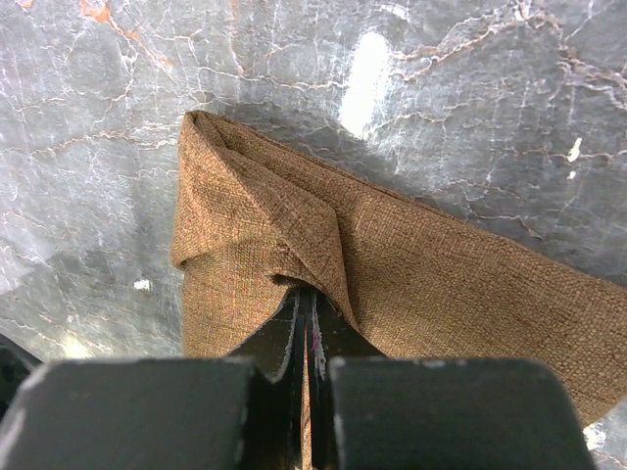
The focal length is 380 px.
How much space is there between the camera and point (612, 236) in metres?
0.104

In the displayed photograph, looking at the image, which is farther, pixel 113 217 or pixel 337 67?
pixel 113 217

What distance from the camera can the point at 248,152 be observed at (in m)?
0.142

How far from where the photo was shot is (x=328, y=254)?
0.419ft

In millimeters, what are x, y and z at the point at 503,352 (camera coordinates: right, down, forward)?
(62, 38, 122)

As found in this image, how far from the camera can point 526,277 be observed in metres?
0.110

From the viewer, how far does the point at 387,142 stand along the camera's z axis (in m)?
0.122

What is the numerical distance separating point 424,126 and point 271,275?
76 mm

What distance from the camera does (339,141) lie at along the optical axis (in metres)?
0.129

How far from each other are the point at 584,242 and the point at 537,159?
1.09 inches

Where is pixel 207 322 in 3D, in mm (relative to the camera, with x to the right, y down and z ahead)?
(-52, 43, 190)

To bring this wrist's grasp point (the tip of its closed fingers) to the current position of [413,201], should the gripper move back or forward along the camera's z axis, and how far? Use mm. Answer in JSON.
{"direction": "back", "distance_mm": 24}

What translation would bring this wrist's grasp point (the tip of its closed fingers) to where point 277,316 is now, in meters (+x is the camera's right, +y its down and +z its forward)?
(-0.007, 0.002, -0.043)

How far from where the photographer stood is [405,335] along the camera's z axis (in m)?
0.139

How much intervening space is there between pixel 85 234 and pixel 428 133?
20.4cm

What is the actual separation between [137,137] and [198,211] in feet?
0.185

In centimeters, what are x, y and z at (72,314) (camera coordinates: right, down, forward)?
(-17.4, 5.7, 27.6)

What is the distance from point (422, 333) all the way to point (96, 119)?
17.3 cm

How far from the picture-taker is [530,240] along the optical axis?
0.373ft

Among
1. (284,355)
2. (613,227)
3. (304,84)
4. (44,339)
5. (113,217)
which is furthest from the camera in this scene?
(44,339)

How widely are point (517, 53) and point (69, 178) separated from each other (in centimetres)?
22.0

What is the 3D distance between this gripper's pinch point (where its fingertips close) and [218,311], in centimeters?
5.6

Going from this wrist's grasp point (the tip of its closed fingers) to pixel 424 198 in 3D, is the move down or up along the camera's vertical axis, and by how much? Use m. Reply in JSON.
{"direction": "up", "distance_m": 0.033}

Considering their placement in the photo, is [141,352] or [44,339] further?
[44,339]

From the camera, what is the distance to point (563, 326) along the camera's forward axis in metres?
0.109

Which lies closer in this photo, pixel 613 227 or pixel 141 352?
pixel 613 227

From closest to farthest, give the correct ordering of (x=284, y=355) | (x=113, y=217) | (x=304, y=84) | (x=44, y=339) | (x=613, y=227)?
(x=284, y=355) → (x=613, y=227) → (x=304, y=84) → (x=113, y=217) → (x=44, y=339)
